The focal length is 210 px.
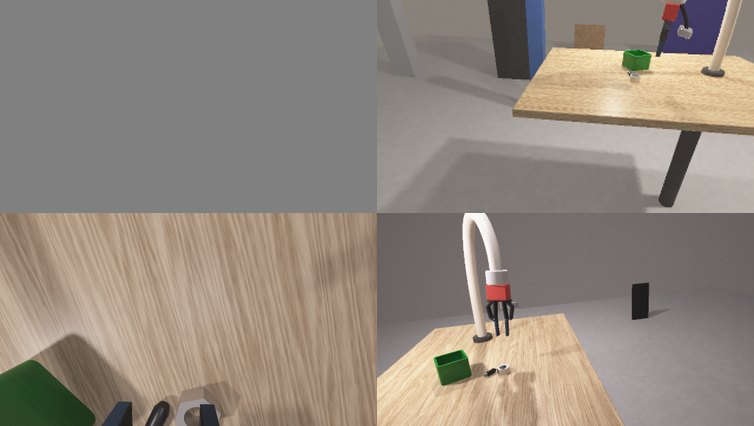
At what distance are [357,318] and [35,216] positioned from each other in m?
0.294

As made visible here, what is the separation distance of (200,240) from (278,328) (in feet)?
0.342

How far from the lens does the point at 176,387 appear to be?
21.2 cm

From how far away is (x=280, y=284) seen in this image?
0.184 m

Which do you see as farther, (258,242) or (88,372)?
(88,372)

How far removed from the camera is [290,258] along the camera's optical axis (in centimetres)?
17.9

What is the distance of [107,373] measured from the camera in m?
0.213

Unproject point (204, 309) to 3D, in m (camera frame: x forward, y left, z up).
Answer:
(0.192, -0.015, 0.009)

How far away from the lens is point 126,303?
19.6cm

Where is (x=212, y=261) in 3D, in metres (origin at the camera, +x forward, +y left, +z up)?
(0.183, -0.020, 0.050)

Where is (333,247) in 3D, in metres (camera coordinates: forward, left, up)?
(0.175, -0.118, 0.058)

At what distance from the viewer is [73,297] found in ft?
0.649

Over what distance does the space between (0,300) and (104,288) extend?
10.5cm

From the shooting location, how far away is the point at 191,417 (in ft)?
0.697

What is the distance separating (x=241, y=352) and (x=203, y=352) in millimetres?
36

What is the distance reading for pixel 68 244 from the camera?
0.615 ft

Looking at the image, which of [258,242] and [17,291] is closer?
[258,242]

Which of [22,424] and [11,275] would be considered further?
[11,275]

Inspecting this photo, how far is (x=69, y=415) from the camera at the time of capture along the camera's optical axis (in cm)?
20.2

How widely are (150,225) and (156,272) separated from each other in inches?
1.51

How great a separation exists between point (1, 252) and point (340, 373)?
332mm
